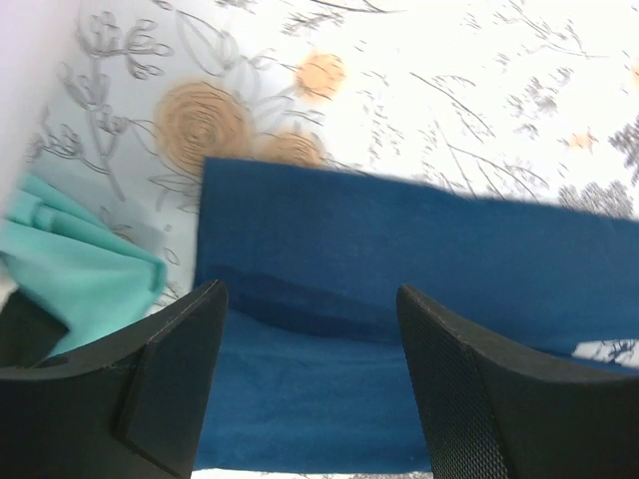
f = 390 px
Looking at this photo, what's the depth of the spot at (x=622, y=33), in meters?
0.18 m
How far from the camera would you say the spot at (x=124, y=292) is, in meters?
0.16 m
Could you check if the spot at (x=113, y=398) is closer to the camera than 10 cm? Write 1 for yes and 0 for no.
1
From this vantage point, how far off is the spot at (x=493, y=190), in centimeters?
21 cm
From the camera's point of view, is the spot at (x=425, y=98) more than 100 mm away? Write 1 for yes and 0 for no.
1
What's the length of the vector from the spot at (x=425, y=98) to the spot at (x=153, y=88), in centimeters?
12 cm
